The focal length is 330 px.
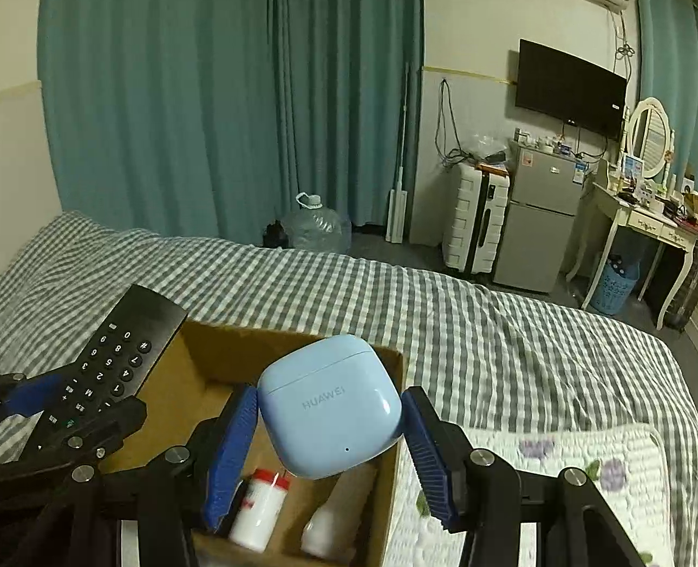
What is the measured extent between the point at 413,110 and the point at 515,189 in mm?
793

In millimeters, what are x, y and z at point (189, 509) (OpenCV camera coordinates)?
(-33, 47, 53)

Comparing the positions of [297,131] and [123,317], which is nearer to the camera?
[123,317]

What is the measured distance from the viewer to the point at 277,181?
220.8cm

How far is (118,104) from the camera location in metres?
0.858

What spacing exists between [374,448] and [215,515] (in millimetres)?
58

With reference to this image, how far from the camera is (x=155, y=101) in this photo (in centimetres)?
101.3

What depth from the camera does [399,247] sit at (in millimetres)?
2197

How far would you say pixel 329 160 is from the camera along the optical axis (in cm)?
214.5

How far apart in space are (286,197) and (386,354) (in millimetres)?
2166

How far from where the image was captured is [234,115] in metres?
1.552

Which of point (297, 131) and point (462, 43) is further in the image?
point (297, 131)

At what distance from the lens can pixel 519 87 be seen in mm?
1495

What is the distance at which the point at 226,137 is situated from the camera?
1527 millimetres

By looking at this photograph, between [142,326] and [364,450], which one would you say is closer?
[364,450]

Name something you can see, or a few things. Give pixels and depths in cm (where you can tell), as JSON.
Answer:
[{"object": "light blue earbud case", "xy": [331, 406], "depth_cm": 10.7}, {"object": "floral quilt", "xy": [633, 509]}, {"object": "remote", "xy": [114, 369], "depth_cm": 13.3}, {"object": "red cap", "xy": [270, 478], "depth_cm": 25.3}]

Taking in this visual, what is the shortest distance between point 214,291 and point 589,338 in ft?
1.931

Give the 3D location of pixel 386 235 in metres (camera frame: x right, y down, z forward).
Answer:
(0.257, -0.331, 2.272)
